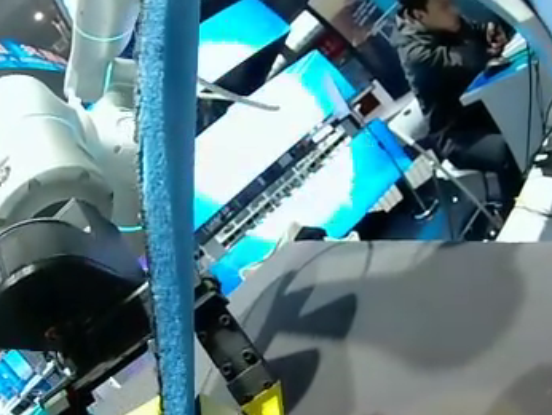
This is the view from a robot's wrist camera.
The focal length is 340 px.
Is the distance from the camera to the surface at [299, 388] greater than the distance to the insole at [169, 211]? (Y/N)
Y
Is the distance from the camera to the surface at [429, 59] greater than the distance to the surface at [254, 246]? (Y/N)
N
Is the distance from the camera to the surface at [319, 39] greater than the distance to the surface at [222, 227]? (Y/N)
Y
